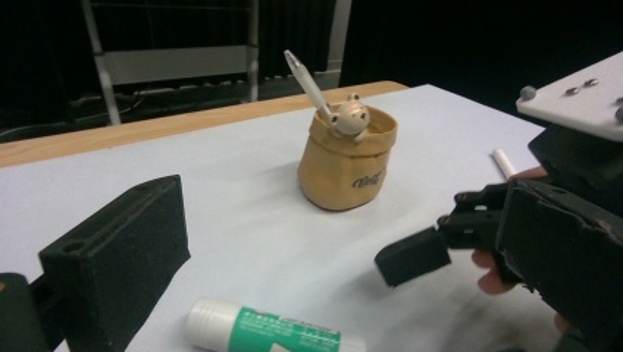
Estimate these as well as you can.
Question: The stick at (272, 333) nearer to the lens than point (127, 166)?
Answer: yes

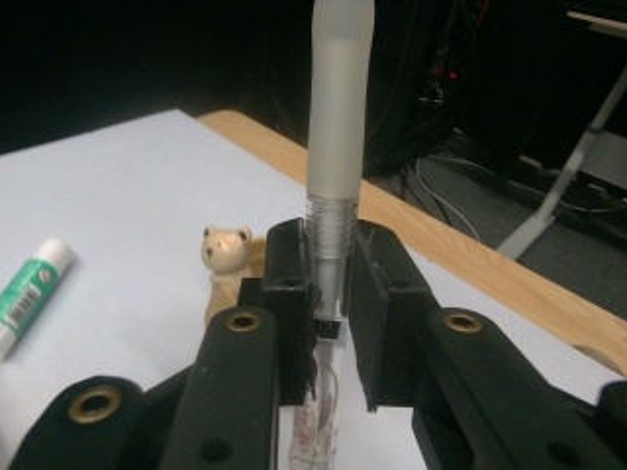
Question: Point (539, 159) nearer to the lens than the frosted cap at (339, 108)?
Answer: no

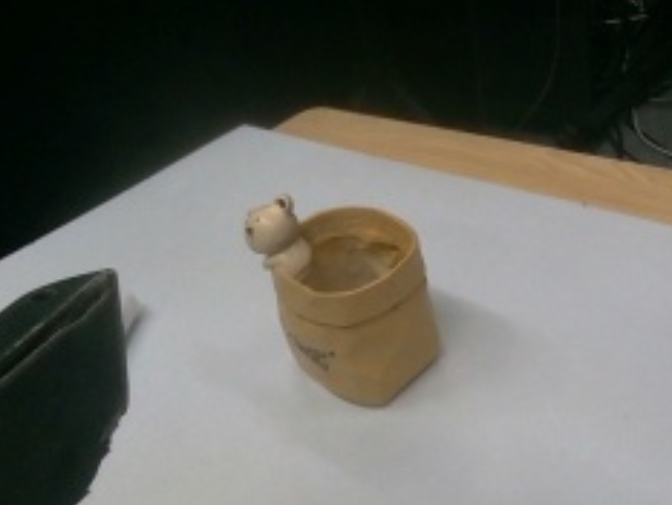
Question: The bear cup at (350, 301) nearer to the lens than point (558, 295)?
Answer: yes

